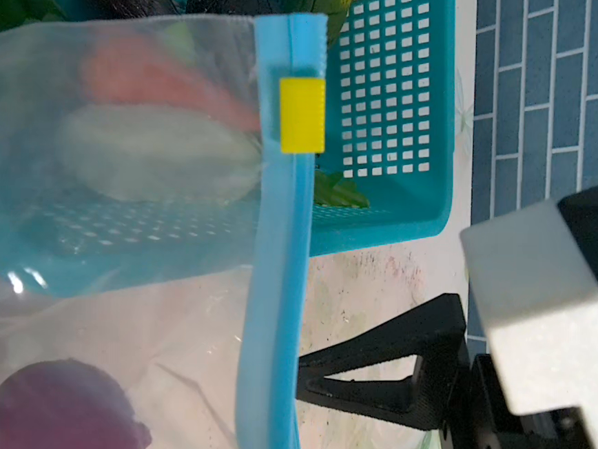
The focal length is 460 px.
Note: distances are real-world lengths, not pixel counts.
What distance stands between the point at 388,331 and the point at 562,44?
2.297 feet

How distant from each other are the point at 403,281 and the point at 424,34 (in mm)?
262

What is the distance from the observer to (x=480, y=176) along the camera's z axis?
30.87 inches

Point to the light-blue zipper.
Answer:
(278, 300)

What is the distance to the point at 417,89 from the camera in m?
0.40

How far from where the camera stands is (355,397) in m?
0.17

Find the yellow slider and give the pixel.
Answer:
(302, 114)

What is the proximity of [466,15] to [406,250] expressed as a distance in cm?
37.4

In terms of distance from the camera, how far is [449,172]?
0.40 meters

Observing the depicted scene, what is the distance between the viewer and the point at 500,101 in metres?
0.77

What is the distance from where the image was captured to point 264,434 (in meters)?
0.09

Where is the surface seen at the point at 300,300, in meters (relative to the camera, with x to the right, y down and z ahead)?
(0.000, 0.016, 0.100)

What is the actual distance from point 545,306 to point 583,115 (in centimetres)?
72.1

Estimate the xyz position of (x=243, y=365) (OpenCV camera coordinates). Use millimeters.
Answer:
(-13, 31, 102)

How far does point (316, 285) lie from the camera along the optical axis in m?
0.43

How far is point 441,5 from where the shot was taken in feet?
1.27
